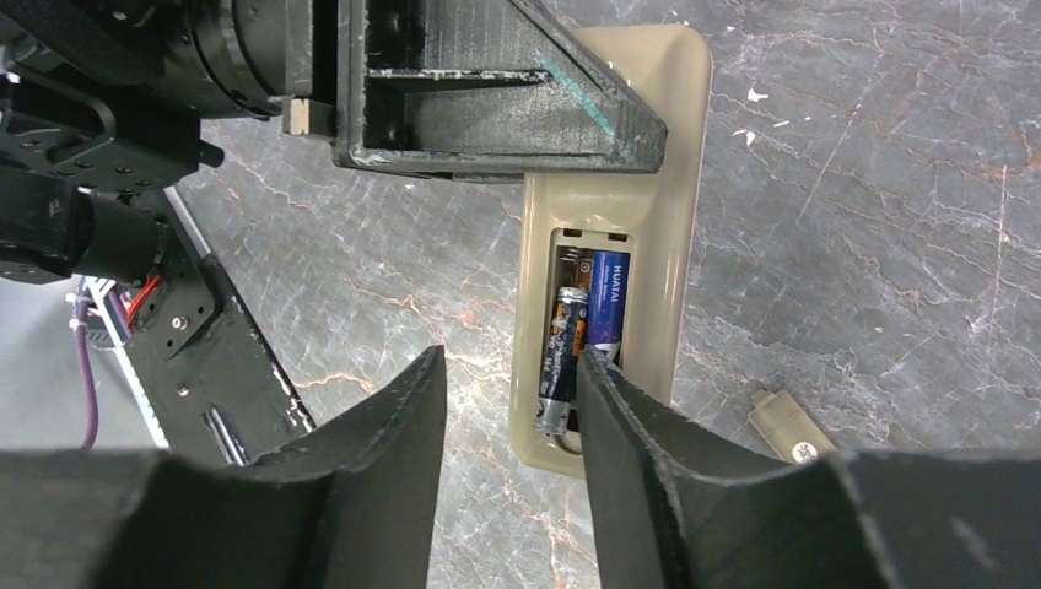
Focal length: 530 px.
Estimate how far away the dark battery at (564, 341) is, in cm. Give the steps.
Actual size ≈ 4.4 cm
Edge pixels: (550, 433), (573, 287)
Size in pixels = √((573 − 550)² + (433 − 287)²) = 148 px
Depth = focal length × actual size / size in pixels = 530 × 4.4 / 148 = 15.8 cm
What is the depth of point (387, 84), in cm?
14.5
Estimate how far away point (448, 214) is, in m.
0.359
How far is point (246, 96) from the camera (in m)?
0.187
